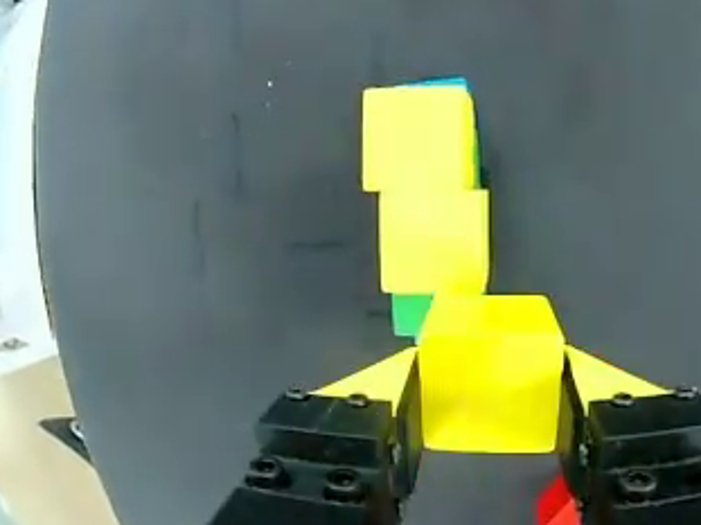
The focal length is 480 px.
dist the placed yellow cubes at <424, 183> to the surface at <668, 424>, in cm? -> 9.1 cm.
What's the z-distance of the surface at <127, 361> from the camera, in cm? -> 31.5 cm.
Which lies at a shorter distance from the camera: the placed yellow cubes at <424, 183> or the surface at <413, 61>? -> The placed yellow cubes at <424, 183>.
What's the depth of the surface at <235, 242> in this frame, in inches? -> 10.4 in.
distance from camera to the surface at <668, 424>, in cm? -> 6.8 cm.
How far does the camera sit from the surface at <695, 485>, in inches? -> 2.3 in.
